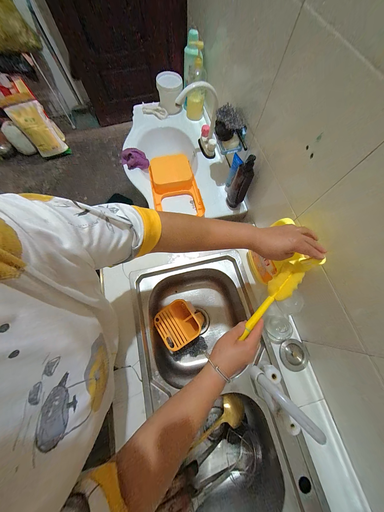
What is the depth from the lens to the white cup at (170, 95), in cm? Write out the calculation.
Opposite edges: (169, 71), (169, 115)
Actual size across the view ≈ 23.2 cm
Apparent size = 115 − 71 = 44 px
Focal length ≈ 170 px
Distance = focal length × actual size / apparent size = 170 × 23.2 / 44 = 89.6 cm
